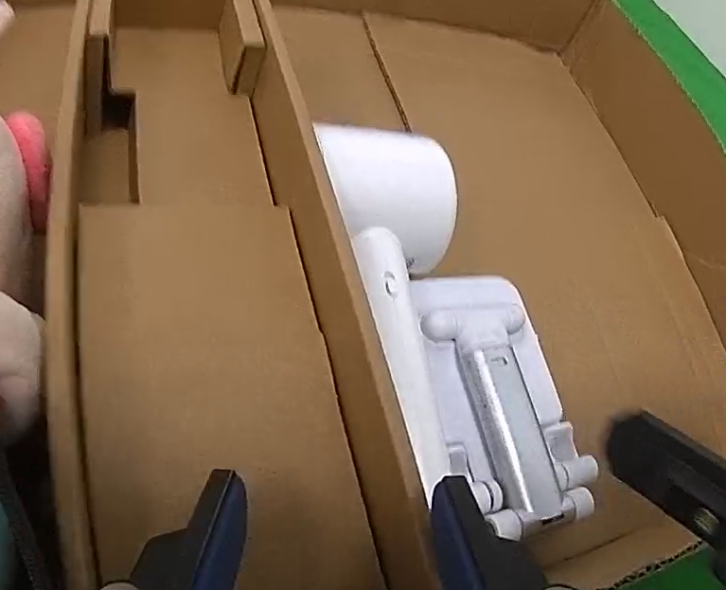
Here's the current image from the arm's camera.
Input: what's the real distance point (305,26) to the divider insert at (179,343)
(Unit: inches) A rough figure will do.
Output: That's roughly 10 inches.
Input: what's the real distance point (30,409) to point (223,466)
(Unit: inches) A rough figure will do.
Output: That's roughly 2 inches.
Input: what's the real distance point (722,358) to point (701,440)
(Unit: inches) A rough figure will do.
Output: That's roughly 3 inches.
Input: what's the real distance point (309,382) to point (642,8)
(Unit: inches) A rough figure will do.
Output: That's roughly 30 inches.
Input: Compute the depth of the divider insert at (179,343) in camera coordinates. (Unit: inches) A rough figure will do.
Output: It's about 6 inches away.
